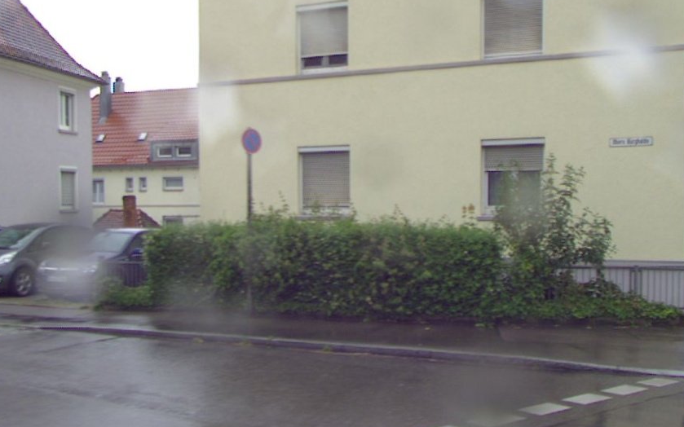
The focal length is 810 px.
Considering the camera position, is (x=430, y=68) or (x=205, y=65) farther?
(x=205, y=65)

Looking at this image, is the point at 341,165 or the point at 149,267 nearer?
the point at 149,267

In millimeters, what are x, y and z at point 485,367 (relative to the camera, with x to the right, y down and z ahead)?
(1609, 1672, 9218)

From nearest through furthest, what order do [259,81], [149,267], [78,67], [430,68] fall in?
[149,267], [430,68], [259,81], [78,67]

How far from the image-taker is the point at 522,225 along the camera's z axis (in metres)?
12.5

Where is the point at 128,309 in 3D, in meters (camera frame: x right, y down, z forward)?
(-3.80, 1.64, 14.14)

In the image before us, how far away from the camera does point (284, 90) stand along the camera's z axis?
55.1 feet

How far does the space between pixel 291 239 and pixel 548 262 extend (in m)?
3.94

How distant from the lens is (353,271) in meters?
12.6

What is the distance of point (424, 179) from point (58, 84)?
1697 cm

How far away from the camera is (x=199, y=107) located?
57.4ft

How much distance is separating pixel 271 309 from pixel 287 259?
3.24ft

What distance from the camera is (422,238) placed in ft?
39.9

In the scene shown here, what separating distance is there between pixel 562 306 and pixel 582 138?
3792 millimetres

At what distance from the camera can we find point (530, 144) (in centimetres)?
1515

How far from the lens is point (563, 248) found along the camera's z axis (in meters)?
12.1

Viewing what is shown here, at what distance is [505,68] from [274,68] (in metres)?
4.75

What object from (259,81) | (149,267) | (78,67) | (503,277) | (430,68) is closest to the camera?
(503,277)

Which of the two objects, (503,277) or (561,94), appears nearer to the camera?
(503,277)

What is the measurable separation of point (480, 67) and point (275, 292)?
5750 millimetres

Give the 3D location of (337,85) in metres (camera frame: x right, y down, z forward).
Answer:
(-0.10, -2.46, 16.32)

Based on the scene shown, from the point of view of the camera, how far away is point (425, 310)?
40.6 ft

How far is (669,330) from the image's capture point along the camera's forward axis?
1197 cm
